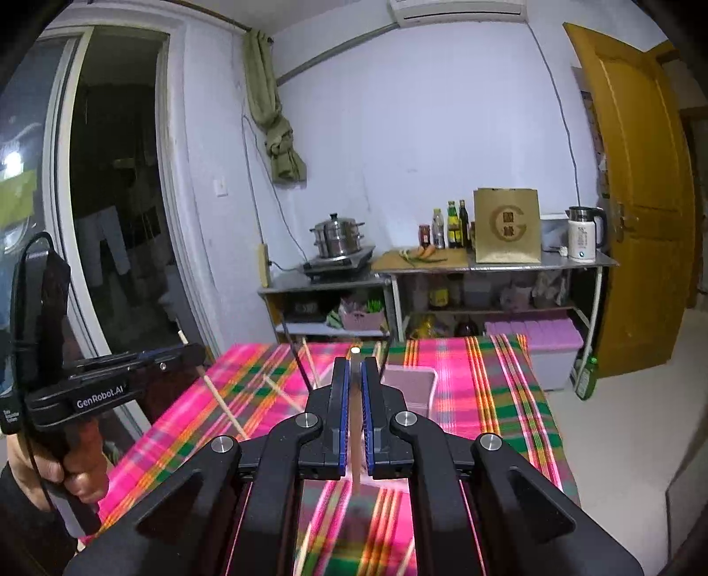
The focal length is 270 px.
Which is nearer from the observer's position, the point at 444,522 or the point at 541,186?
the point at 444,522

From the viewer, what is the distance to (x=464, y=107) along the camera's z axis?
1.149m

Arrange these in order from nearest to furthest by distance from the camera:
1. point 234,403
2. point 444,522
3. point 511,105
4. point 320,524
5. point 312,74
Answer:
point 444,522 < point 320,524 < point 234,403 < point 511,105 < point 312,74

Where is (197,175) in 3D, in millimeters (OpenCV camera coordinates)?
(-730, -574, 1038)

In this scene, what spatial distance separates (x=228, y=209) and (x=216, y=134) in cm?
42.3

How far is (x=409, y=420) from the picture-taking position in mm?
75

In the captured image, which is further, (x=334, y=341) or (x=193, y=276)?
(x=334, y=341)

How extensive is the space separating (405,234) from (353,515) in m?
1.476

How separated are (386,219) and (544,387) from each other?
4.298 feet

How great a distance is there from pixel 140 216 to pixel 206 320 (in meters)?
2.156

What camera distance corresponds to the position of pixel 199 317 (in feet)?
4.169

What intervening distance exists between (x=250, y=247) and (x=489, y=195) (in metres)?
1.186

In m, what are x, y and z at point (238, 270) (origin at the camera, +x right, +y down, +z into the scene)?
(-0.580, -0.135, 1.307)

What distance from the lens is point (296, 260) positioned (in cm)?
177.5

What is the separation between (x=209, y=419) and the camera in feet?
1.546

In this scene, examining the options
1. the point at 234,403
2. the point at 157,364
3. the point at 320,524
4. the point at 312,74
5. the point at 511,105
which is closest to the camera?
the point at 157,364

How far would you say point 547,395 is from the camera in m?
1.110

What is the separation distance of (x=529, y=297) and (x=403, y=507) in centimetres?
139.1

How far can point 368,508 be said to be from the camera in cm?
26.8

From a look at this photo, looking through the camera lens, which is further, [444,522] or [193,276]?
[193,276]

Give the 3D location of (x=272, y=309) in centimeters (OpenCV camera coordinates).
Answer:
(-45.7, 7.2, 151.8)

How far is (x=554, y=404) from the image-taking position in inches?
40.42

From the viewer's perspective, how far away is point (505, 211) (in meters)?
0.924
